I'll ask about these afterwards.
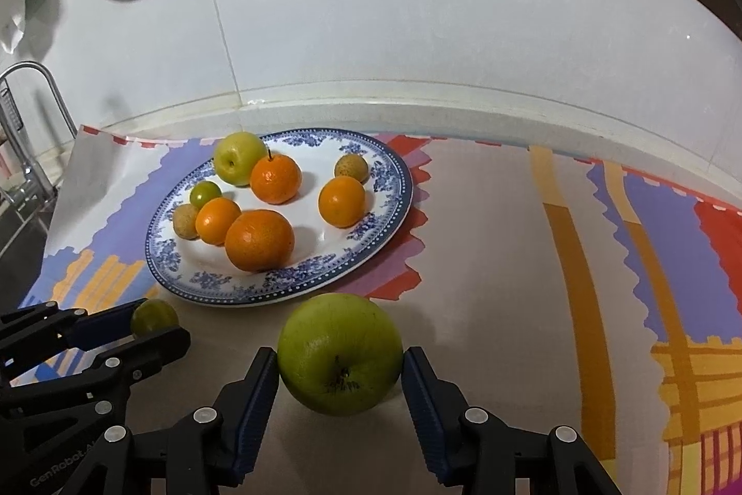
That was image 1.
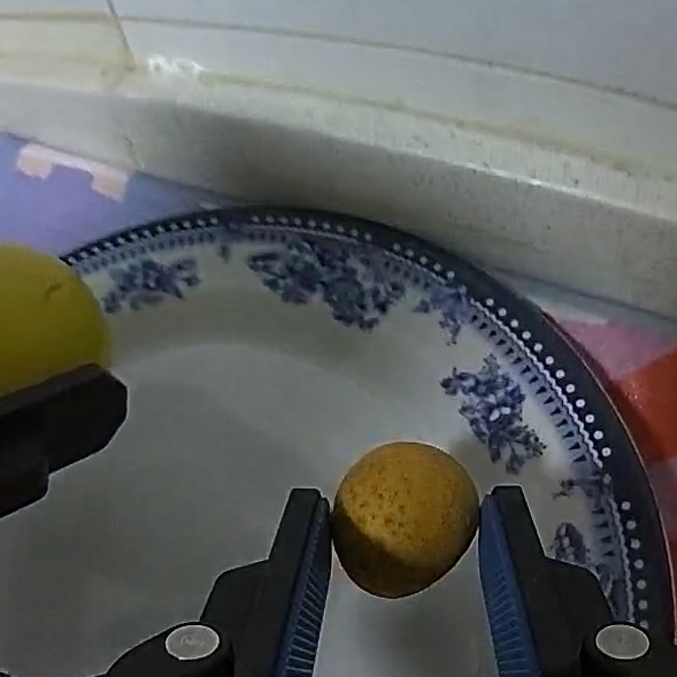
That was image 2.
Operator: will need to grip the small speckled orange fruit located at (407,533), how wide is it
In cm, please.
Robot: 2.8 cm or so.
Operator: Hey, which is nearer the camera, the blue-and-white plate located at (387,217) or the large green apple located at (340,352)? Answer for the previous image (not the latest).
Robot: It's the large green apple.
